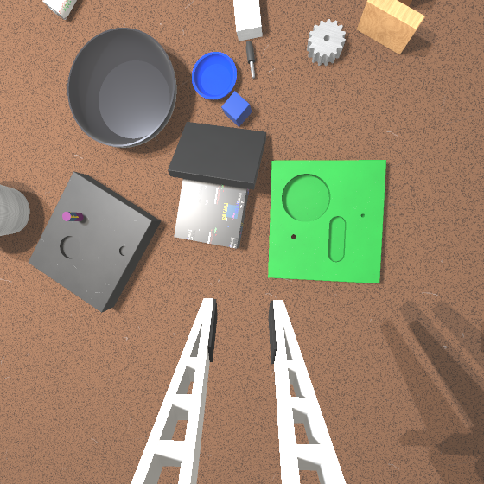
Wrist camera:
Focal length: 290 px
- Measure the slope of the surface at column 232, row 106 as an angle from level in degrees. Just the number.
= 0
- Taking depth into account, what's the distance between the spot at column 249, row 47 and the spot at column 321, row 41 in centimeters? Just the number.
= 7.9
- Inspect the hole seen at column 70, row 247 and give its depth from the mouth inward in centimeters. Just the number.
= 0.5
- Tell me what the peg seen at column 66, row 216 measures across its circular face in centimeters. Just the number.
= 1.1
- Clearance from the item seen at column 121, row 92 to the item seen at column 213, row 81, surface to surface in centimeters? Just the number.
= 1.9
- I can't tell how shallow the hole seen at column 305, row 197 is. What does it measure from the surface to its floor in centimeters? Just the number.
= 1.0
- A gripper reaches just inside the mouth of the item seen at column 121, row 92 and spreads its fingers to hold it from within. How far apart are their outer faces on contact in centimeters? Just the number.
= 12.7
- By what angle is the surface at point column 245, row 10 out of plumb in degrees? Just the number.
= 90
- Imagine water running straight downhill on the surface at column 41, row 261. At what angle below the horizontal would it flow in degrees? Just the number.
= 0
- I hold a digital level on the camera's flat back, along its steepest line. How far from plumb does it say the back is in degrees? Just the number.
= 81
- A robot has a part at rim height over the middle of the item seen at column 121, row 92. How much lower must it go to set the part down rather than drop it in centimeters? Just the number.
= 3.1
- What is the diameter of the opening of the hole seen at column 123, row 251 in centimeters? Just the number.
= 1.2
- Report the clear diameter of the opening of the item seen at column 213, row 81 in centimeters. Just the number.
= 4.8
